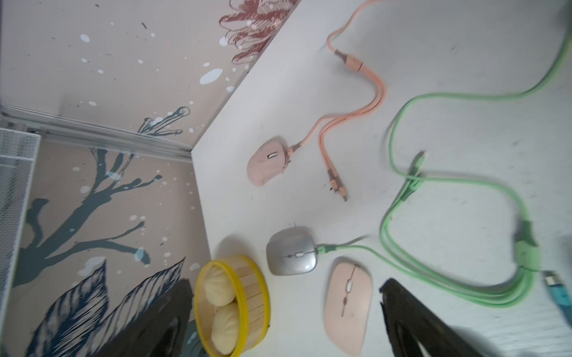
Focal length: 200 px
**Question:** What's the spatial distance between the spot at pixel [363, 247] and the stiff plug at [325, 248] (inches)?
**Answer:** 2.6 inches.

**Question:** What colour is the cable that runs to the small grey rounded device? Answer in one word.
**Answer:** Green

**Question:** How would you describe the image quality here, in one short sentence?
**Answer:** The image is soft and slightly blurry, with pale, even lighting.

**Question:** Who is nearer to the camera, the spot at pixel [363, 247] or the spot at pixel [322, 187]?
**Answer:** The spot at pixel [363, 247].

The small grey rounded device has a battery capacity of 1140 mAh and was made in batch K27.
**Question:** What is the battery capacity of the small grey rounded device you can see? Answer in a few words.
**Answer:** 1140 mAh

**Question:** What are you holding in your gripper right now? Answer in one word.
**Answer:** Nothing

**Question:** Depth of the spot at pixel [249, 53] from the viewer (inches)?
**Answer:** 19.8 inches.

**Question:** Is the spot at pixel [445, 258] nearer to the camera than the stiff plug at [325, 248], or the other way round?
**Answer:** The spot at pixel [445, 258].

